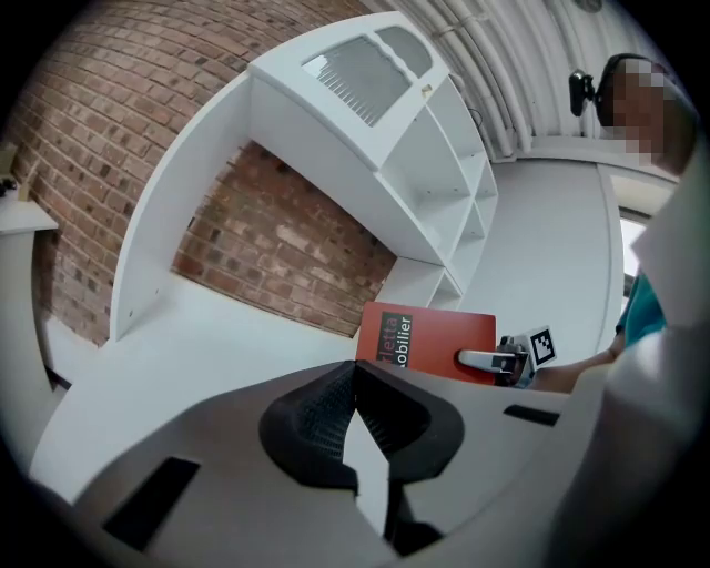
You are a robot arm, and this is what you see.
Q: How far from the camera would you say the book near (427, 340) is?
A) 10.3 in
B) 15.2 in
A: A
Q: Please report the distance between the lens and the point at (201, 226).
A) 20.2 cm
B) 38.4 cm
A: B
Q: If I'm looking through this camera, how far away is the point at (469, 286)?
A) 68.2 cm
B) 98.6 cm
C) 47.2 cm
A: B
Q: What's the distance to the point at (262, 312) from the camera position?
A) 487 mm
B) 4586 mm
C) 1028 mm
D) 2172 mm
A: A
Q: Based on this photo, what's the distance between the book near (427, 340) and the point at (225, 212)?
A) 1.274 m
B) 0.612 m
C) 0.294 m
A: B
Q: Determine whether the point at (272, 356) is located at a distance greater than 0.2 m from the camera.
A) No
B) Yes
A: B
